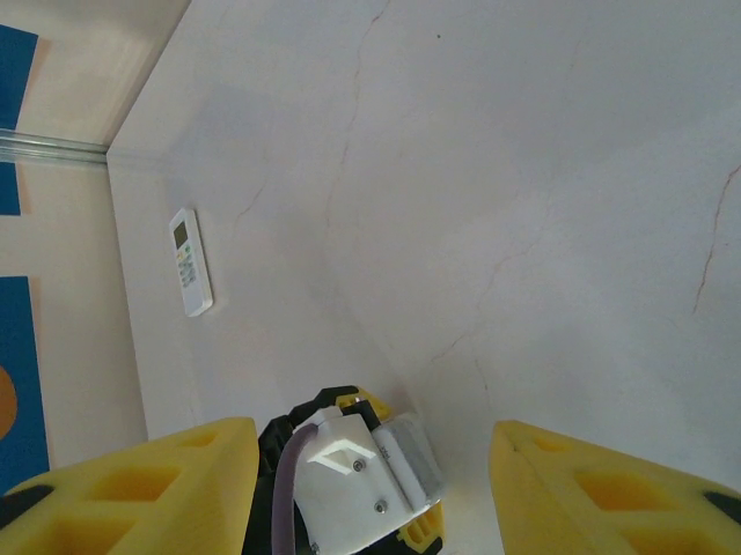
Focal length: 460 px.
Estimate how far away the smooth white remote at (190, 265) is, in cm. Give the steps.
True size ≈ 13.6 cm
Opposite edges: (180, 210), (200, 312)
Size in the image = √((200 − 180)² + (312 − 210)²) = 104 px
Depth = focal length × true size ÷ size in the image = 460 × 13.6 ÷ 104 = 60.2 cm
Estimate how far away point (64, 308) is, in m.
0.77
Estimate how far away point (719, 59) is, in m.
0.20
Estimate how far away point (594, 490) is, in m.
0.07
